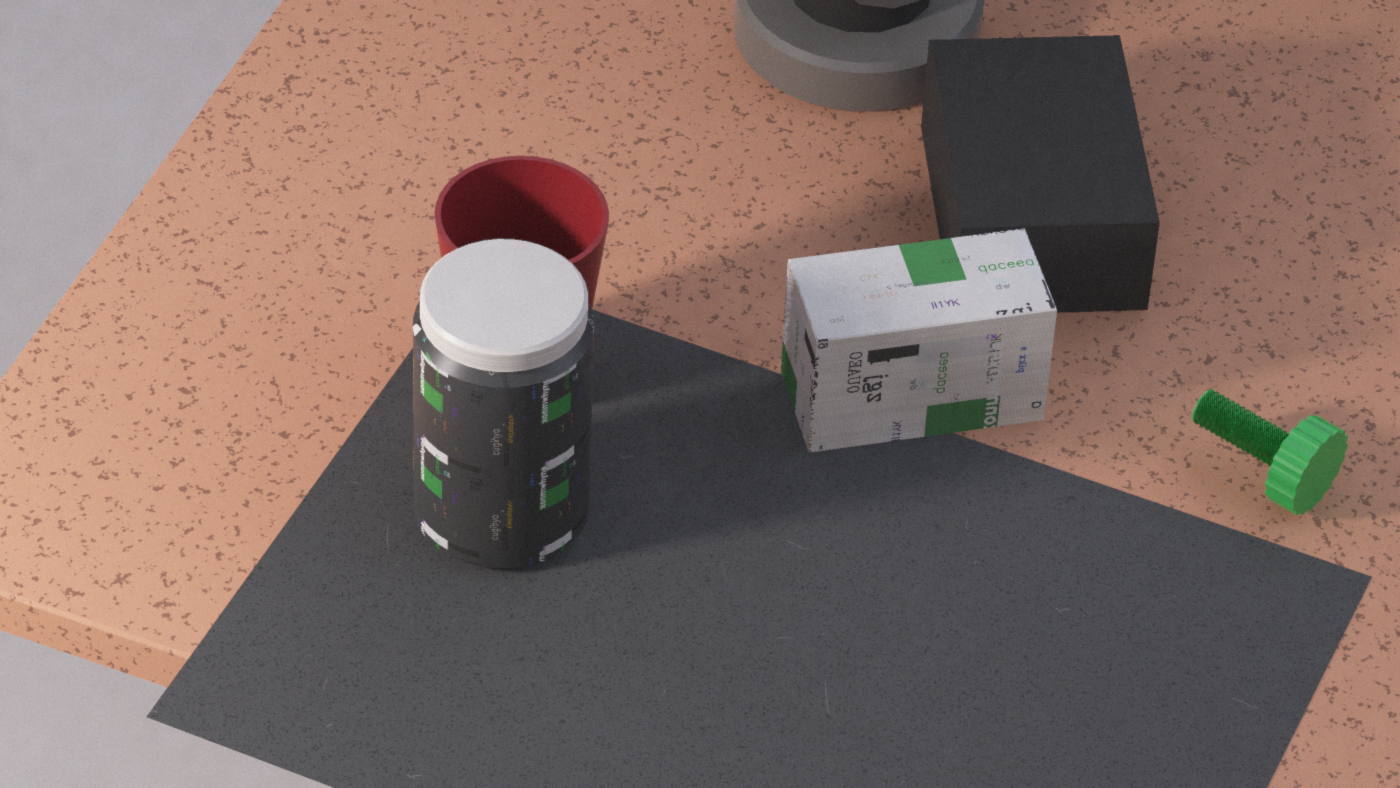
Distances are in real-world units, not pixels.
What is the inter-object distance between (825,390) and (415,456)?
0.688ft

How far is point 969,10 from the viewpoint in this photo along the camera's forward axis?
2.735m

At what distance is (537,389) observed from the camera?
93.93 inches

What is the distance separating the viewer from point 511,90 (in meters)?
2.727

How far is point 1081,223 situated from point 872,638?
0.264m

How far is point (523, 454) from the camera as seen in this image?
2414 mm

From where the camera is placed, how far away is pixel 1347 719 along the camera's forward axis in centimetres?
242.6

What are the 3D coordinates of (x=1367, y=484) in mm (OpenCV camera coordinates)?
(335, 45, 2539)

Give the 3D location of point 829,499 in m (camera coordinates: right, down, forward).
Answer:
(0.064, 0.053, 2.517)

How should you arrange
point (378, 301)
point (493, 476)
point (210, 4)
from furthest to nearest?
point (210, 4), point (378, 301), point (493, 476)

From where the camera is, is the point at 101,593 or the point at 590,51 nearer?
the point at 101,593

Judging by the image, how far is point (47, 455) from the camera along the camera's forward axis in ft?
8.266

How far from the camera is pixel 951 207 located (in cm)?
260.5

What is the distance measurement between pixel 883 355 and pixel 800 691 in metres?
0.184

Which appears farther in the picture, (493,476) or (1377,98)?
(1377,98)

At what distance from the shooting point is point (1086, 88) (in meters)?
2.650

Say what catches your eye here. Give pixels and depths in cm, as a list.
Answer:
- box [917,339]: 249.9 cm

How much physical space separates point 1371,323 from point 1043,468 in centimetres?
20.9
